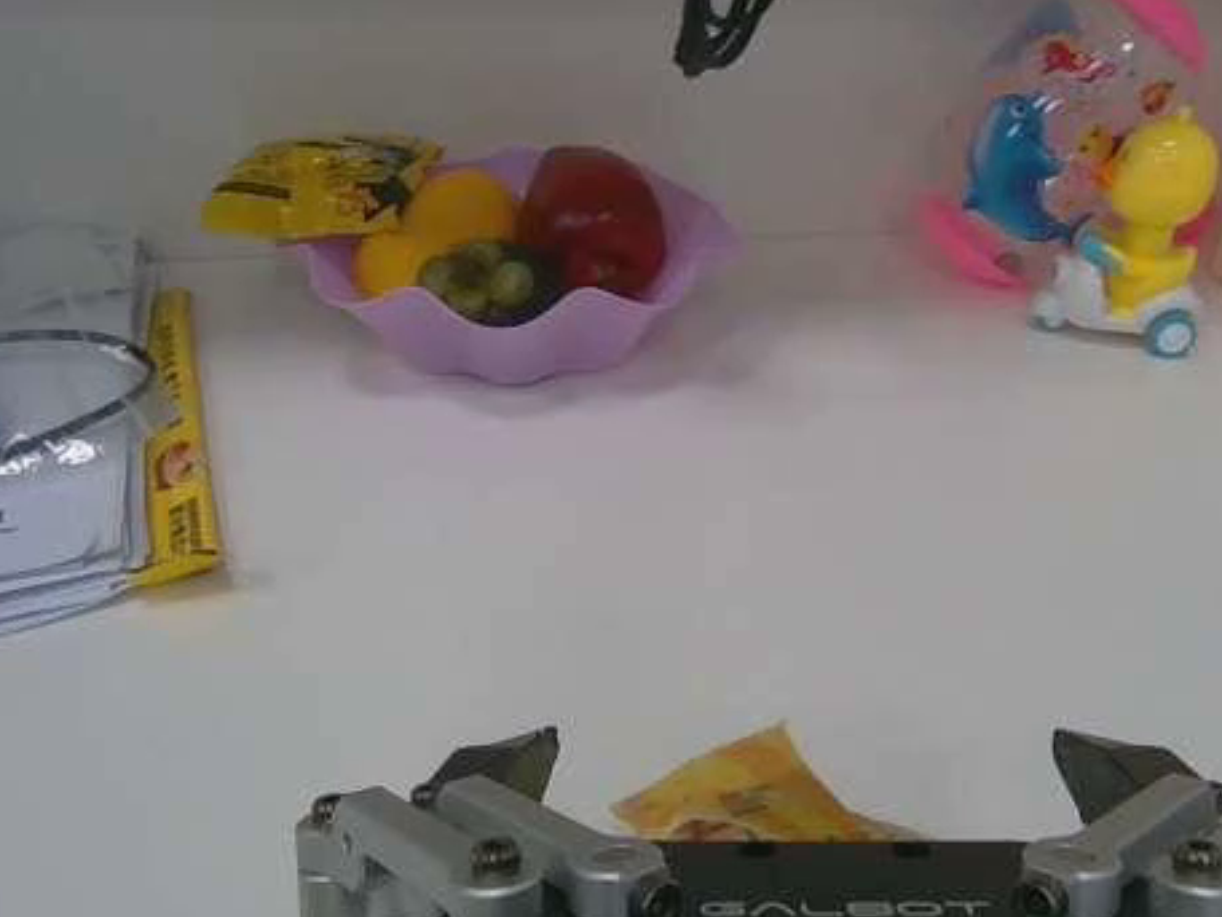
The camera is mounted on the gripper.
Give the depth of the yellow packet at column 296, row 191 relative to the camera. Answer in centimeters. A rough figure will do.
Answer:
50 cm.
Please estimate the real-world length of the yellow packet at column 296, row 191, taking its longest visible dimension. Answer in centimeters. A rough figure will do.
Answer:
10 cm.
